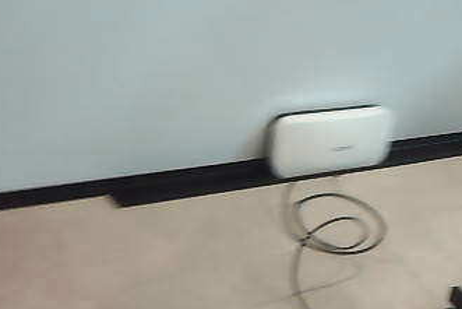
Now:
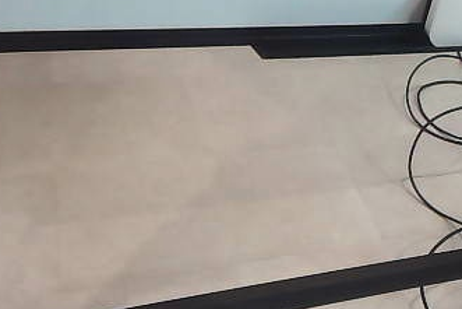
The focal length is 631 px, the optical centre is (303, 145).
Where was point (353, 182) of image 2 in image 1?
[241, 306]
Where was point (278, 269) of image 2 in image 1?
out of view
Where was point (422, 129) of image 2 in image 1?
[302, 244]
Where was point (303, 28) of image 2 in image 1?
[157, 174]
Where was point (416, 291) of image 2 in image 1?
out of view
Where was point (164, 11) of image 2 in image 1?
[16, 174]
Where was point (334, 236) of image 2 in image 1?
out of view
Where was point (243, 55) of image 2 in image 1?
hidden
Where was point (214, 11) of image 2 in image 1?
[67, 168]
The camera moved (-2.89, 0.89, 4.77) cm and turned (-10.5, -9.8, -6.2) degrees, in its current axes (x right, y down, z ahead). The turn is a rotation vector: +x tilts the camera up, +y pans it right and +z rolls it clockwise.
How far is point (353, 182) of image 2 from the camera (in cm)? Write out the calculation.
Same point in image 1: (241, 306)
Lens distortion: small
Without the rotation = (241, 306) rotated by (10.5, 9.8, 6.2) degrees = (339, 185)
Shift in x = 339 - 353 = -14 px
Pixels from centre = 339 - 303 = 36 px
Depth = (focal length * move right - pixels from centre * move ahead) / shift = (631 * (-2.89) - 36 * 4.77) / (-14) = (-1823.59 - 171.72) / (-14) = -1995.31 / (-14) = 142.5 cm
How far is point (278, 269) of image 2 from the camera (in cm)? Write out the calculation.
Same point in image 1: out of view, so can't triangulate
Estimated depth: about 120.3 cm
